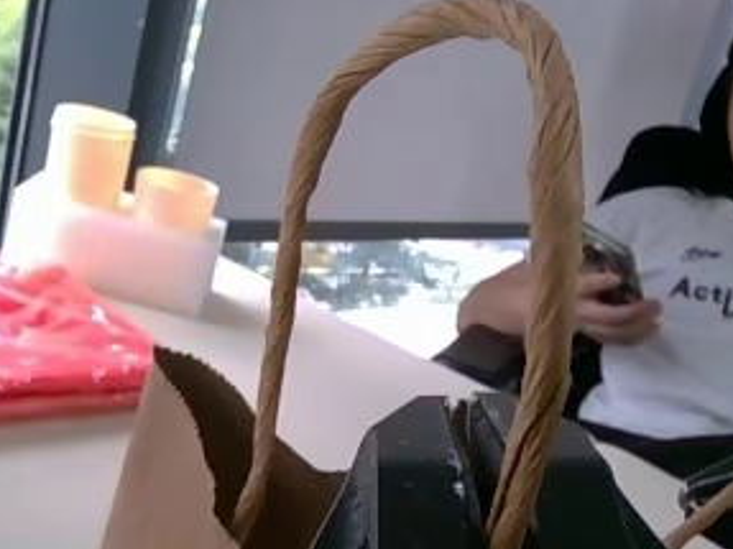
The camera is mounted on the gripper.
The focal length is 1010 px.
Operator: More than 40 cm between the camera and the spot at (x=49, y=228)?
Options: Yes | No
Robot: Yes
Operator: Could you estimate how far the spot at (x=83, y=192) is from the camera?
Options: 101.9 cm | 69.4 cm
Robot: 69.4 cm
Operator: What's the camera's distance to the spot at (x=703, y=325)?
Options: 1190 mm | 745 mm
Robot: 1190 mm
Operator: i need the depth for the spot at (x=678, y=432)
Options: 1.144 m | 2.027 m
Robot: 1.144 m
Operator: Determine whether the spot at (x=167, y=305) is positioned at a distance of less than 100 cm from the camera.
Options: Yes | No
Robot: Yes
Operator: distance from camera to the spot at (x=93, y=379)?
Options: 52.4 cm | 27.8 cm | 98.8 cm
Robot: 52.4 cm
